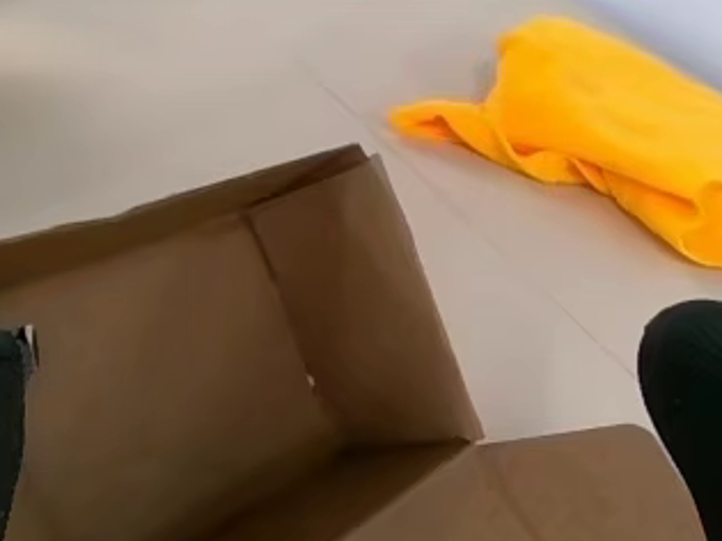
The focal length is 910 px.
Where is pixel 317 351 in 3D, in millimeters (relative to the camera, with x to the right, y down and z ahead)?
(-13, 24, 269)

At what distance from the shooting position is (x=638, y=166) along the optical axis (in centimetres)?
48.1

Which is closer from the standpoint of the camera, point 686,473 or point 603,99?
point 686,473

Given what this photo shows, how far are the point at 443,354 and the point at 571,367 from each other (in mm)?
157

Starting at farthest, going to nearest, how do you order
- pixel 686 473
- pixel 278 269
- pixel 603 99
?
1. pixel 603 99
2. pixel 278 269
3. pixel 686 473

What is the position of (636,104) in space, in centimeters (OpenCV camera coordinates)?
(16.5, -10.0, 55.4)

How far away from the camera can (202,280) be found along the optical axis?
25.3cm

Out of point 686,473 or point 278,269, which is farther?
point 278,269

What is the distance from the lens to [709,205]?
0.47 m

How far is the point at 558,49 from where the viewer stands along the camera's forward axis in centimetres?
57.3

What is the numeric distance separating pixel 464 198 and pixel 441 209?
0.03 m

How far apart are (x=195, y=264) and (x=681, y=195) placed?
310 millimetres

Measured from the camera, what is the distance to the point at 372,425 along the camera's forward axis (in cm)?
26.6

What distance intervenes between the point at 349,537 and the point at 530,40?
1.408 feet

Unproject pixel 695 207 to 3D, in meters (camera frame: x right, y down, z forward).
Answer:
(0.173, -0.032, 0.477)

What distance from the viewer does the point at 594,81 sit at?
1.841 feet

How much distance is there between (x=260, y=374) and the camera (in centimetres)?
26.4

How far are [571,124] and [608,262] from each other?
8.0 cm

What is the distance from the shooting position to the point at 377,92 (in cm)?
55.0

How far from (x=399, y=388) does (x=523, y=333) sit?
0.15 meters

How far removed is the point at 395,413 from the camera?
0.851ft

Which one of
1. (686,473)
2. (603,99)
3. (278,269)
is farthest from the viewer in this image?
(603,99)
